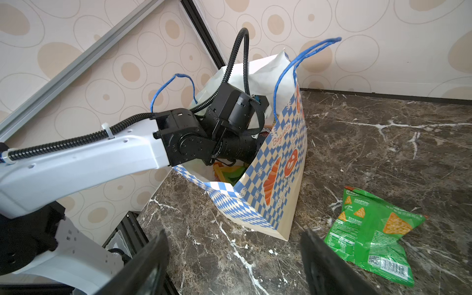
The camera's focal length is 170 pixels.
Operator: how much do we shift the wrist sideways to center the fingers on the green packet at pixel (371, 224)
[m] Return JSON. Count left as positive.
Robot: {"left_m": -0.240}
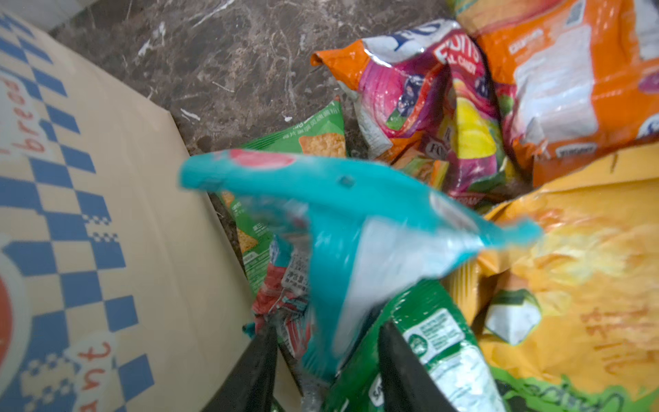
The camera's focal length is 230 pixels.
Operator: how much do we shift the wrist sideways to center the fingers on the green snack at pixel (426, 316)
[m] Return JSON. Positive means left.
Robot: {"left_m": -0.048}
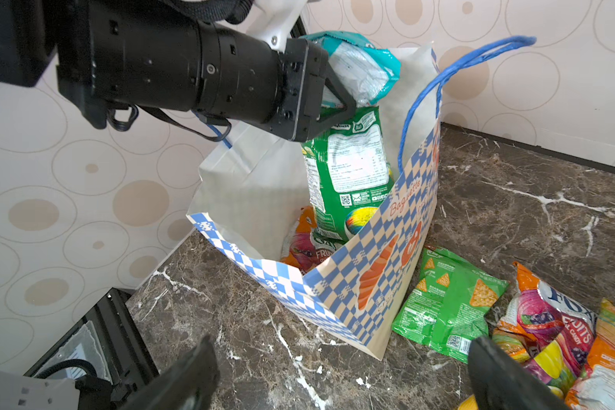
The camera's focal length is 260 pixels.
Operator: how much do we shift the wrist sideways to center the fingers on the bag at pixel (250, 199)
[m] Return JSON. Positive means left.
Robot: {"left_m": 0.119}
